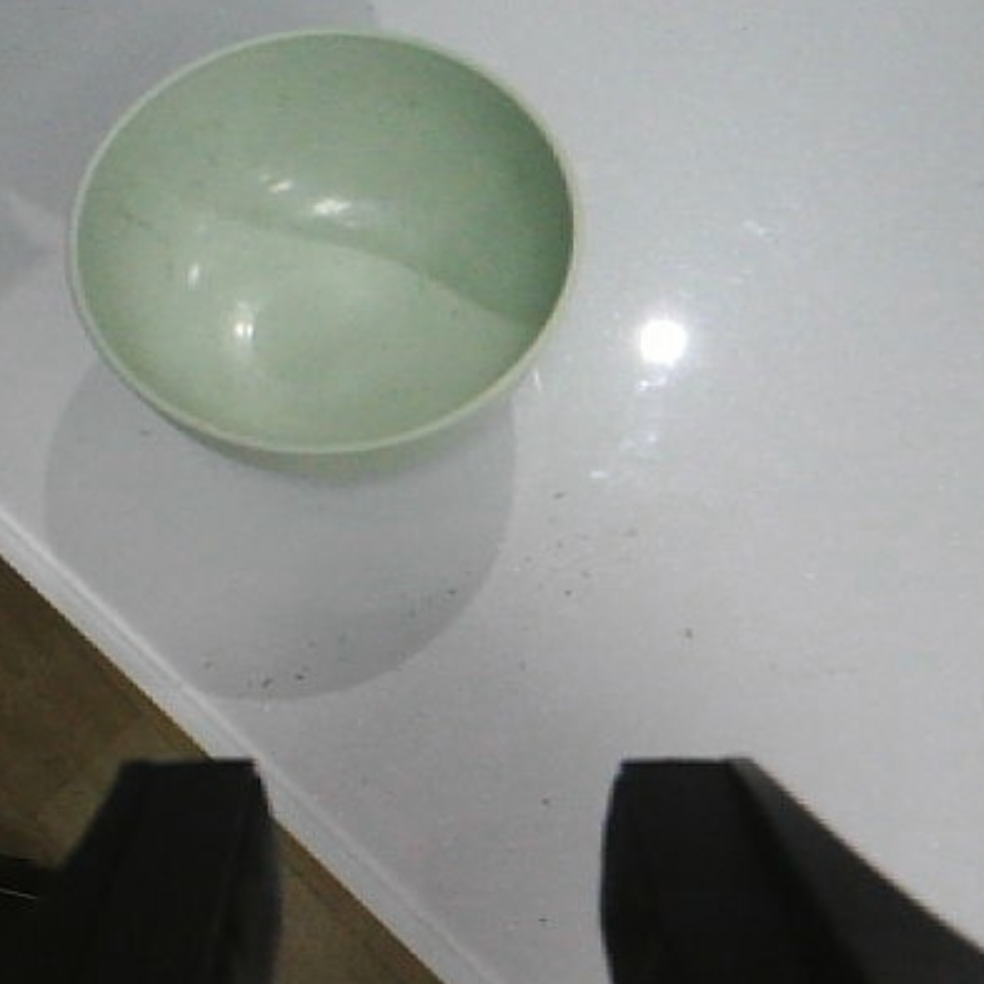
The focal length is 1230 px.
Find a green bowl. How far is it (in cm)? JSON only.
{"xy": [326, 219], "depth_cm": 37.4}
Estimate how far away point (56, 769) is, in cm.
108.5
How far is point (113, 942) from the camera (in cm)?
8.5
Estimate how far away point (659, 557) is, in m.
0.354
